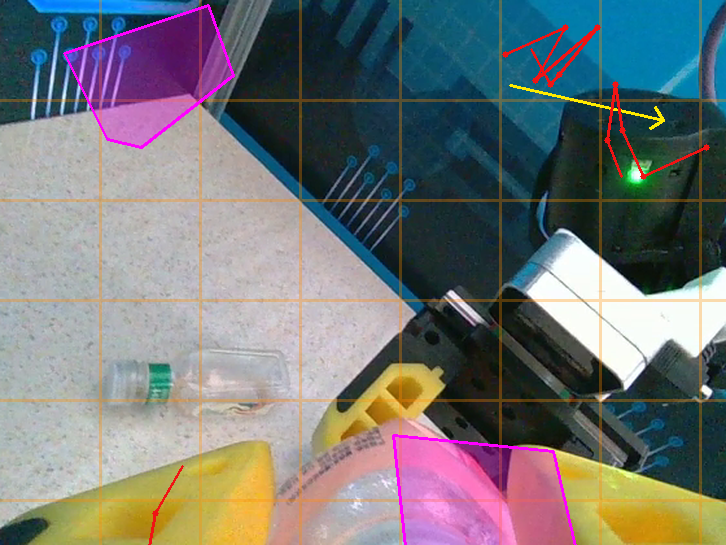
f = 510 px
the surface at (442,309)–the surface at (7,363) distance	0.421m
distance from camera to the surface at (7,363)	0.442m
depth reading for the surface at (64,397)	0.448m
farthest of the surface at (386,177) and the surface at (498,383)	the surface at (386,177)
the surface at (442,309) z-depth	0.199m
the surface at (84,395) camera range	0.458m
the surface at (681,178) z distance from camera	0.192m
